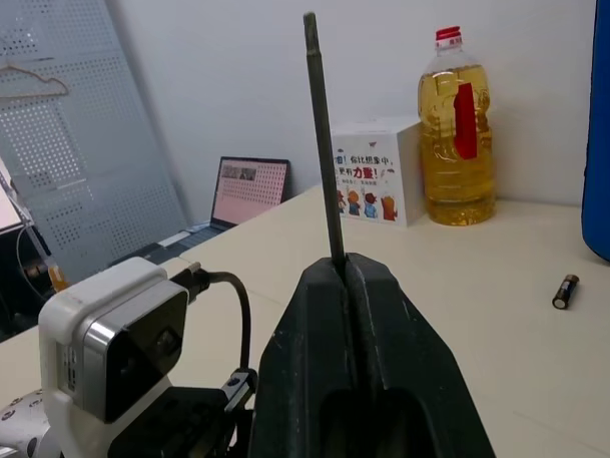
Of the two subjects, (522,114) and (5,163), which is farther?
(5,163)

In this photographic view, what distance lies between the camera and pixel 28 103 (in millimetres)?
1167

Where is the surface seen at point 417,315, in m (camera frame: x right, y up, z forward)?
(0.020, -0.016, 0.071)

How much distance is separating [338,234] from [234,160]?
1.045m

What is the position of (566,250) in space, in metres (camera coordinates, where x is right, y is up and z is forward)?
(0.309, -0.025, 0.462)

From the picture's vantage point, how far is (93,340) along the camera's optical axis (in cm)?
12.6

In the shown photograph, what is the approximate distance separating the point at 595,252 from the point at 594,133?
12.5 centimetres

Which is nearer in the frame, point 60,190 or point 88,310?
point 88,310

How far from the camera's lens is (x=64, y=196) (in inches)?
49.58

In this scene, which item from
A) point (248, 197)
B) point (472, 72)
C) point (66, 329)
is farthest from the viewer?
point (248, 197)

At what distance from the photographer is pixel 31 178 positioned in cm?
120.0

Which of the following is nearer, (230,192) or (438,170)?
(438,170)

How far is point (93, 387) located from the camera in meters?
0.130

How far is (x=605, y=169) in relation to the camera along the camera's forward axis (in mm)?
389

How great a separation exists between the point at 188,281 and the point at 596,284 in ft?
1.362

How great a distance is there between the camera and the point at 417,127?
0.585 m

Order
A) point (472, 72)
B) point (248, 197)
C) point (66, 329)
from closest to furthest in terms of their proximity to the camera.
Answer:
point (66, 329)
point (472, 72)
point (248, 197)

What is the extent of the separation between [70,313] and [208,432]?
0.256 ft

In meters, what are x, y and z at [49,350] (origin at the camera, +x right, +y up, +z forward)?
(-0.087, -0.041, 0.131)

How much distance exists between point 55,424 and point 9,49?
1385 mm

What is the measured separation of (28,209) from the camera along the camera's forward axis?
1.203 metres

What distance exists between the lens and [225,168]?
1.140 m

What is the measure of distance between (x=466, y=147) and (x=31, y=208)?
1.278 metres
